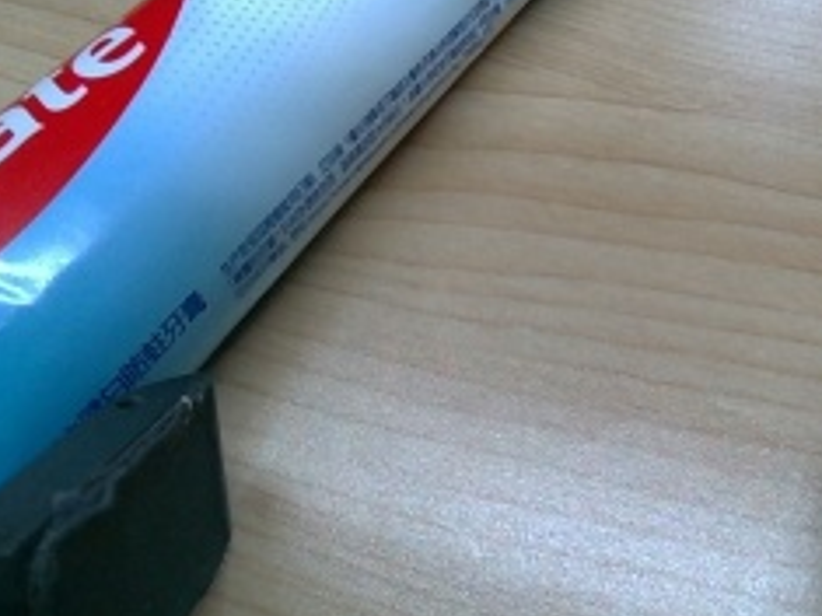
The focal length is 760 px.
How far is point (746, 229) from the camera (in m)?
0.125
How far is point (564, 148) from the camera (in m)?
0.132
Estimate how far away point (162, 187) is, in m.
0.092
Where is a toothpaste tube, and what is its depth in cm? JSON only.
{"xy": [57, 271], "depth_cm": 8.4}
